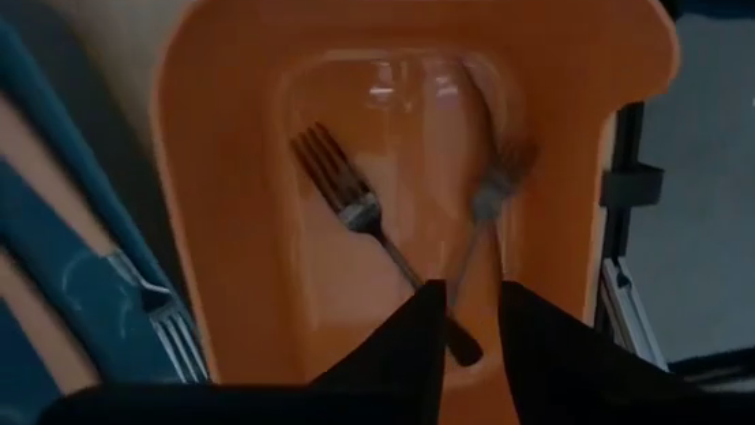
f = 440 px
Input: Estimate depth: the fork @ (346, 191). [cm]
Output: about 26.7cm
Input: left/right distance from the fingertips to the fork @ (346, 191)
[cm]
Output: 6.6cm to the left
